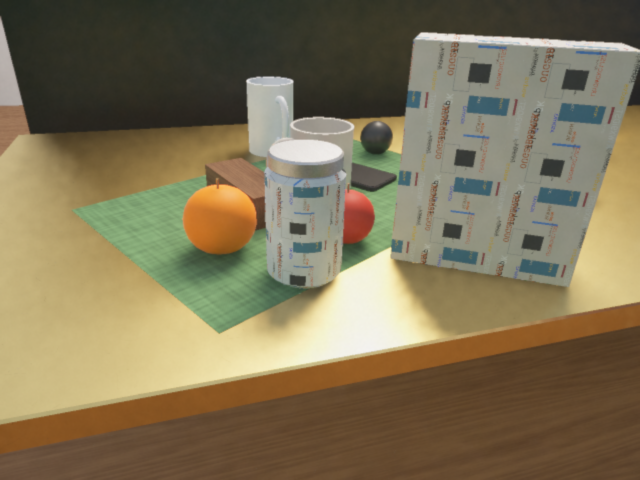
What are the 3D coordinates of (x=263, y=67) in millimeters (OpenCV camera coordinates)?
(-120, -366, 1036)

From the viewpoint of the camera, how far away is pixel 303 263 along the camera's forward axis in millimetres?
432

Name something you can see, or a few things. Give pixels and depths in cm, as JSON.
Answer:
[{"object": "mug", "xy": [268, 112], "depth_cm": 75.1}, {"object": "box", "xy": [507, 151], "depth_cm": 42.6}]

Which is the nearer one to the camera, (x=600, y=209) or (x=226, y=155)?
(x=600, y=209)

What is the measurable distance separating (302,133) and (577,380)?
1.05 meters

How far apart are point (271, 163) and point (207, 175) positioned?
24.6 cm

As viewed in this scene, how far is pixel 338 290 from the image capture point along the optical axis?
1.481 ft

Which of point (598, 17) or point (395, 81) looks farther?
point (598, 17)

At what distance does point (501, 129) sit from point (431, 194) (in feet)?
0.28

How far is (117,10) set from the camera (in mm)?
913

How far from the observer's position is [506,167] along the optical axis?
17.00 inches

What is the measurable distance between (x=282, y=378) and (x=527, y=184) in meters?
0.27

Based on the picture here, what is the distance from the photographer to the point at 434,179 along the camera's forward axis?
1.491ft

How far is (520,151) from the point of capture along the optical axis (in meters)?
0.42

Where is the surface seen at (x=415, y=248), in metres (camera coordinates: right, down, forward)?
(0.096, 0.009, 0.491)

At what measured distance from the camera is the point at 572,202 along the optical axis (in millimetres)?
430

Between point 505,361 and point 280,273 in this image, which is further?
point 505,361

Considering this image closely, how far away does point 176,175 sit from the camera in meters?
0.70
